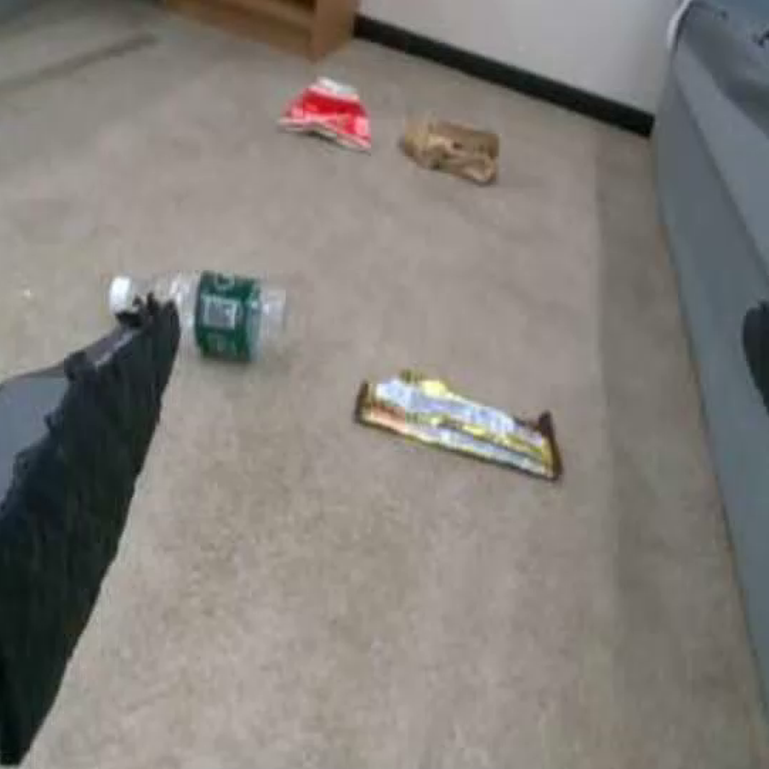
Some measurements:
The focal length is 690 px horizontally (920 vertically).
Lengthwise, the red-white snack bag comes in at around 0.5 feet.
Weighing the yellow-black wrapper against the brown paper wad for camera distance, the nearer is the yellow-black wrapper.
